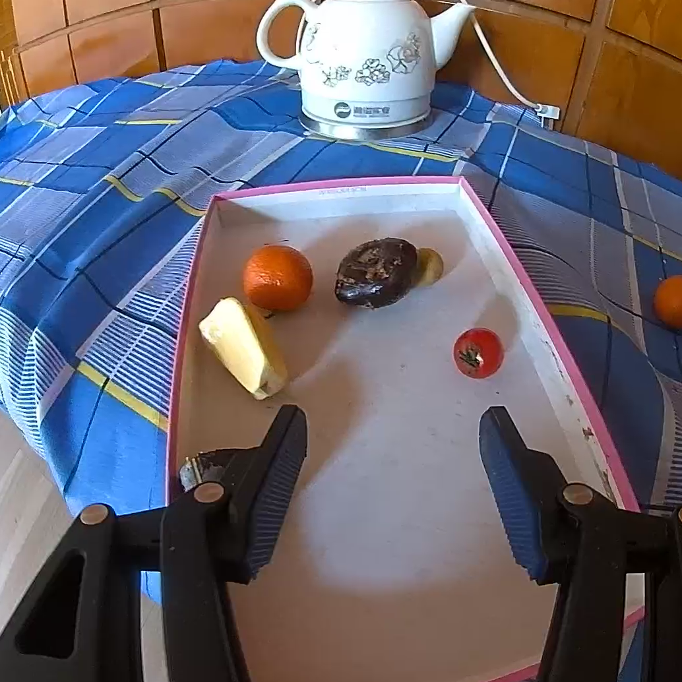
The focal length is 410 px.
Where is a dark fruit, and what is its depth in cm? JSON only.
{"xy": [376, 272], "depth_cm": 21.8}
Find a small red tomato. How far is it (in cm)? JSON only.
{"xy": [479, 353], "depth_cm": 19.4}
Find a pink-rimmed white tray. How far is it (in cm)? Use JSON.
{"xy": [535, 305], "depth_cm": 21.4}
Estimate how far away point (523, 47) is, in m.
0.444
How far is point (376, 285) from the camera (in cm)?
21.6
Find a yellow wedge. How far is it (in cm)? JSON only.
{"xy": [243, 347], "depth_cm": 17.6}
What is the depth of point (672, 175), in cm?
47.6
